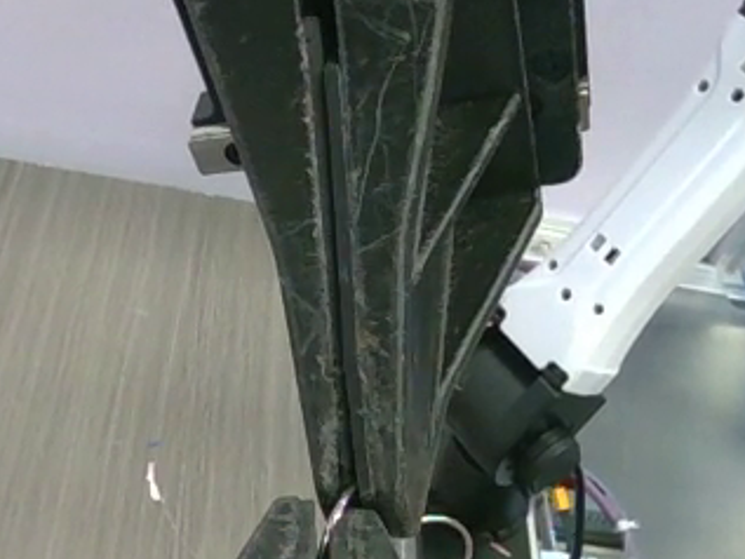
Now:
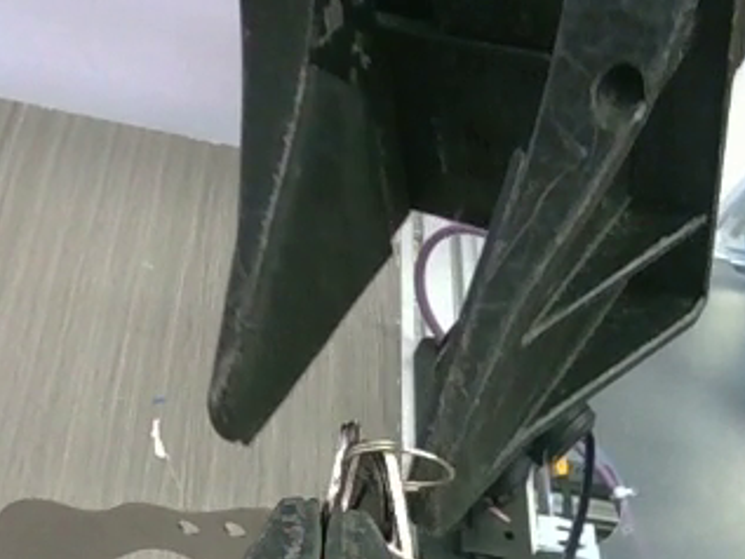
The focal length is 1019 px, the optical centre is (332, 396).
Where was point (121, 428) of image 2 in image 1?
[115, 472]
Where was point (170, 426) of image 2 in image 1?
[165, 469]
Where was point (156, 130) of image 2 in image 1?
[151, 184]
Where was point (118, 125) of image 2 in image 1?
[113, 180]
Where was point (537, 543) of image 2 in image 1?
out of view
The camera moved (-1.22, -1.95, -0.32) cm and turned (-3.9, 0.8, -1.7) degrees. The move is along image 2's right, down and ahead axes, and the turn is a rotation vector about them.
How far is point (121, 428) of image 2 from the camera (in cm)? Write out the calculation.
In image 1: (115, 472)
Lens distortion: small
Corrected for the turn = (115, 472) rotated by (3.9, -0.8, 1.7) degrees = (100, 396)
Disparity in y = 396 - 428 = -32 px
Pixels from centre = 396 - 396 = 0 px
Depth = (focal length * move down - pixels from centre * move ahead) / disparity = (1019 * (-1.95) - 0 * (-0.32)) / (-32) = (-1987.05 - 0) / (-32) = -1987.05 / (-32) = 62.1 cm
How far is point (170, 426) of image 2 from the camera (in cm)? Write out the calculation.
In image 1: (165, 469)
Lens distortion: small
Corrected for the turn = (165, 469) rotated by (3.9, -0.8, 1.7) degrees = (150, 394)
Disparity in y = 394 - 426 = -32 px
Pixels from centre = 394 - 396 = -2 px
Depth = (focal length * move down - pixels from centre * move ahead) / disparity = (1019 * (-1.95) - (-2) * (-0.32)) / (-32) = (-1987.05 - 0.64) / (-32) = -1987.69 / (-32) = 62.1 cm
